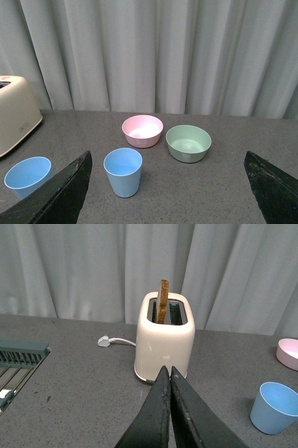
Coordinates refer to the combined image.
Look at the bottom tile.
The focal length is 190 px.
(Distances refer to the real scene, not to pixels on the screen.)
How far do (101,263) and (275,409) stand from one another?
1.965 ft

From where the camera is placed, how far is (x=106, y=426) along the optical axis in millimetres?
366

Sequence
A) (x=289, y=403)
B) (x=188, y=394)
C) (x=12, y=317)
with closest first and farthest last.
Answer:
(x=188, y=394)
(x=289, y=403)
(x=12, y=317)

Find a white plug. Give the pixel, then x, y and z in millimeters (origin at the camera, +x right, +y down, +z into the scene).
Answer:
[103,340], at (-141, 7, 573)

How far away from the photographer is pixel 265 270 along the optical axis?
57.1cm

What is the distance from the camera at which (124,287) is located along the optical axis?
0.653 m

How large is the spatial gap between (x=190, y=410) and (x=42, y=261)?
72.0cm

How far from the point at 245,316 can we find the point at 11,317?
2.882ft

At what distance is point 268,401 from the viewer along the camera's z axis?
387 mm

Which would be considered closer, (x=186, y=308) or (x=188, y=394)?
(x=188, y=394)

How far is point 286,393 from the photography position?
1.214ft

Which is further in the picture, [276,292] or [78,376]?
[276,292]

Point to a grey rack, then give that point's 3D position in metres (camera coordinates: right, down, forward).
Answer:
(21,354), at (-0.388, 0.046, 0.560)

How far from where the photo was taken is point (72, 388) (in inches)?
17.32

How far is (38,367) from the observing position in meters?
0.496

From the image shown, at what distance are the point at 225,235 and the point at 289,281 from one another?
26.0 cm

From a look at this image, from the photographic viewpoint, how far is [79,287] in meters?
0.661

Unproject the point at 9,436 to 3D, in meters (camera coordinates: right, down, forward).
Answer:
(-0.258, 0.180, 0.340)

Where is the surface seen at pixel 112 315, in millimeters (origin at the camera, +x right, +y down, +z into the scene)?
(-137, -89, 710)
